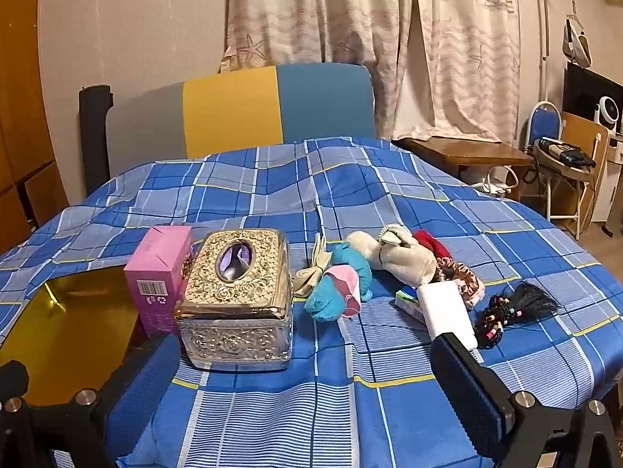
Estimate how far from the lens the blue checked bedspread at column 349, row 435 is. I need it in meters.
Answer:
Approx. 0.249 m.
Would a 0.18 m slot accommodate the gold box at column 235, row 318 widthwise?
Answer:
Yes.
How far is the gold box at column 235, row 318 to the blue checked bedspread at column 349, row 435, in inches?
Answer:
Approx. 6.4 in.
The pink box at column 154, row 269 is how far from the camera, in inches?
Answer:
Approx. 11.4 in.
